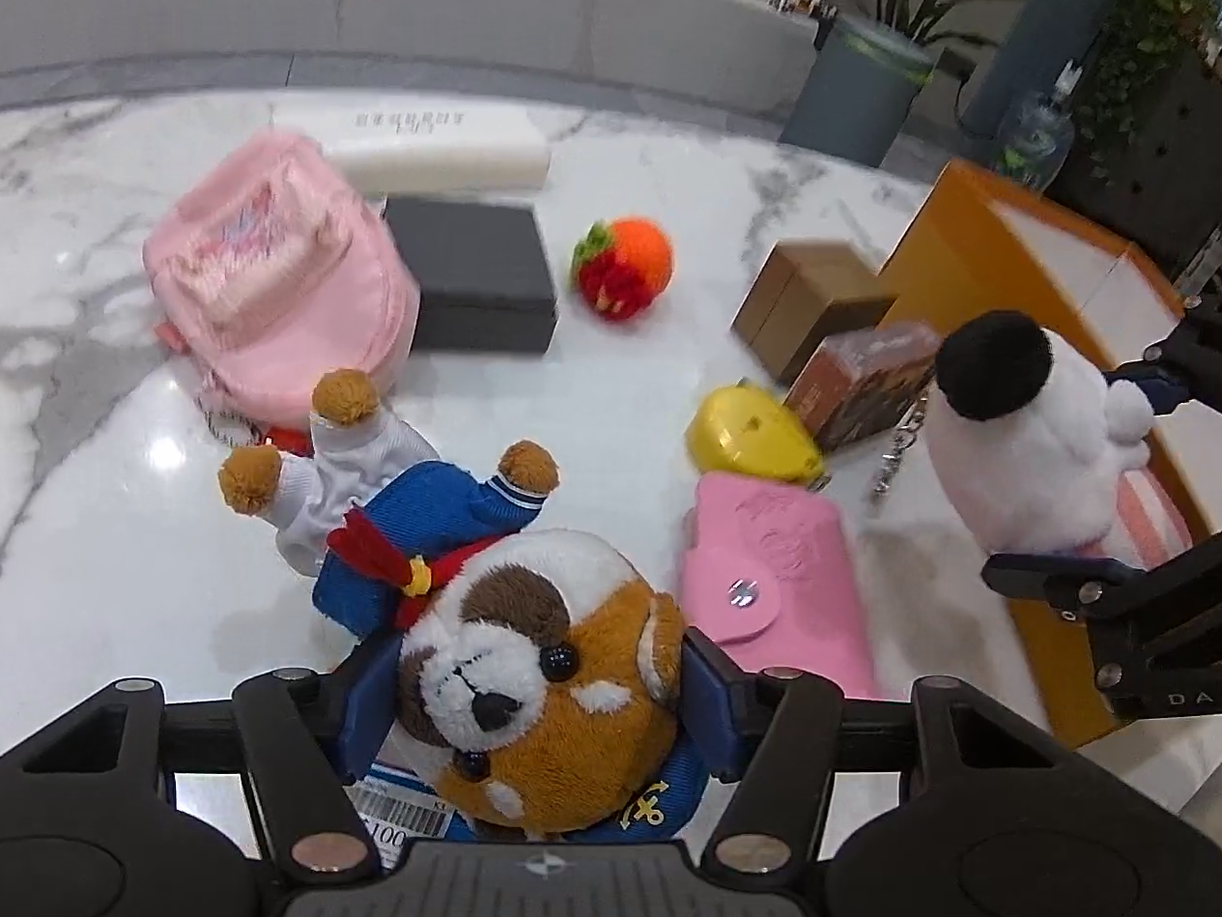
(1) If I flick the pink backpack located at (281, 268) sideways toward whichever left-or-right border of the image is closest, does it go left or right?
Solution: left
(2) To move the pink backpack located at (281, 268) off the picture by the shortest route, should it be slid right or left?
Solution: left
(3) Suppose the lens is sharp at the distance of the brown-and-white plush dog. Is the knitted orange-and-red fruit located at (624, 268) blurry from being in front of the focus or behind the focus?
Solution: behind the focus
